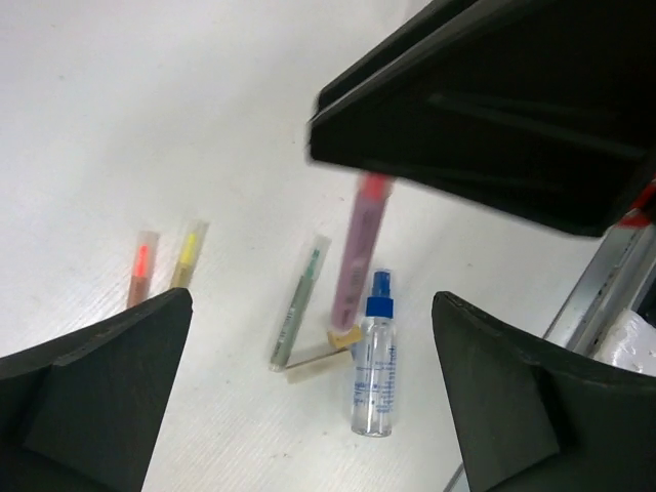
Operator: Farther one, the blue-capped bottle at (374, 359) or the point at (432, 59)?
Robot: The blue-capped bottle at (374, 359).
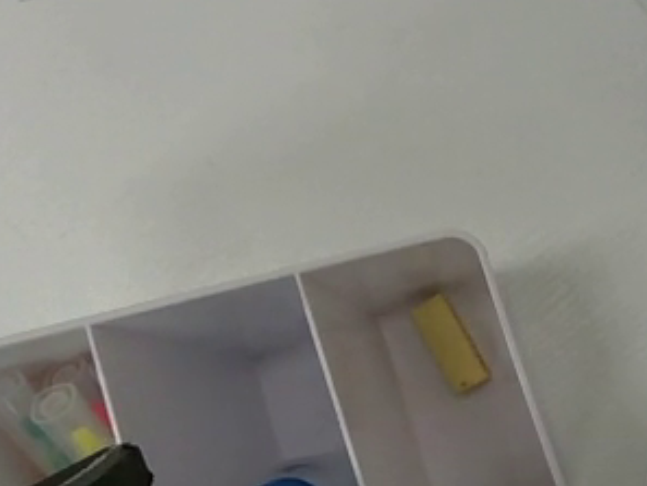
Operator: Farther one, the point at (558, 232) or the point at (133, 127)?
Robot: The point at (133, 127).
